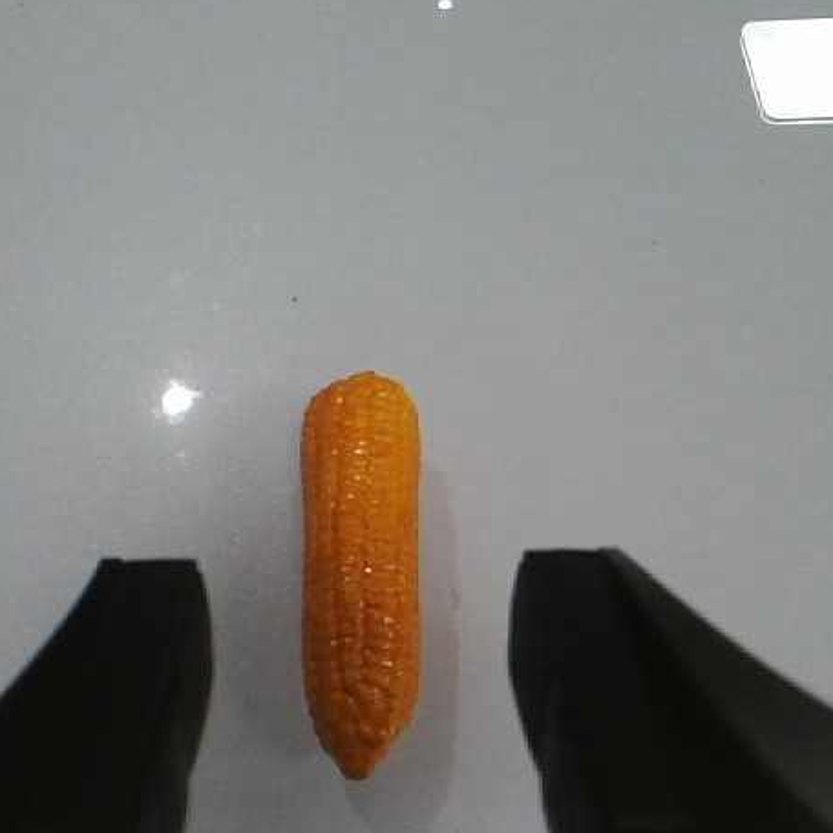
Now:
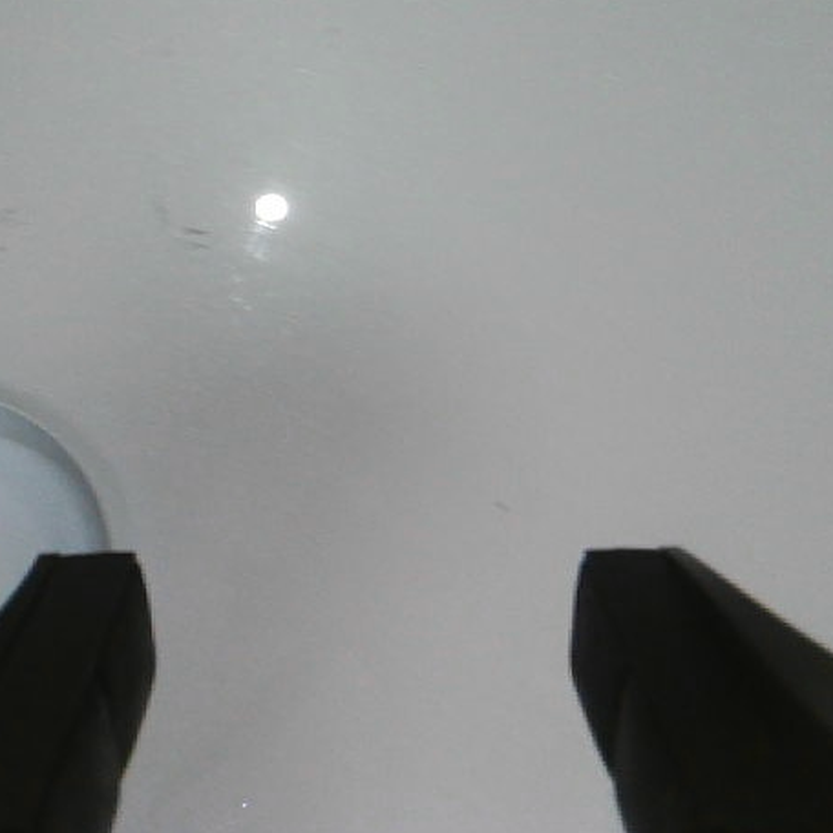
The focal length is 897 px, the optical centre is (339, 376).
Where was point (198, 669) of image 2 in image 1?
[17, 529]
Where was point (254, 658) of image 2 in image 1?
[74, 500]
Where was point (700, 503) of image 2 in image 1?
[468, 235]
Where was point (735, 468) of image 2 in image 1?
[490, 200]
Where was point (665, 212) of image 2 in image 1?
[364, 41]
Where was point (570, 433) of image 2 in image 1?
[332, 221]
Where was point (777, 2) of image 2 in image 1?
out of view
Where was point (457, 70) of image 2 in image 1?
out of view
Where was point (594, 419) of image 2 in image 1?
[350, 204]
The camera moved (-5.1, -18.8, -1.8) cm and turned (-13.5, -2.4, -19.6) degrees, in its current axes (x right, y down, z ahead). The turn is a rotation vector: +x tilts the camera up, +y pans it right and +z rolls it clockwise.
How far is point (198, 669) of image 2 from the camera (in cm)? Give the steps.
Same point in image 1: (17, 529)
Lens distortion: small
Corrected for the turn = (17, 529) rotated by (13.5, 2.4, 19.6) degrees = (61, 211)
Shift in y = 211 - 669 = -458 px
Pixels from centre = 211 - 376 = -165 px
Depth = (focal length · move down - pixels from centre · move ahead) / shift = (897 · (-18.8) - (-165) · (-1.8)) / (-458) = (-16863.6 - 297) / (-458) = -17160.6 / (-458) = 37.5 cm
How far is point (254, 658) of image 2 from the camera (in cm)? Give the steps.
Same point in image 1: (74, 500)
Lens distortion: small
Corrected for the turn = (74, 500) rotated by (13.5, 2.4, 19.6) degrees = (122, 202)
Shift in y = 202 - 658 = -456 px
Pixels from centre = 202 - 376 = -174 px
Depth = (focal length · move down - pixels from centre · move ahead) / shift = (897 · (-18.8) - (-174) · (-1.8)) / (-456) = (-16863.6 - 313.2) / (-456) = -17176.8 / (-456) = 37.7 cm
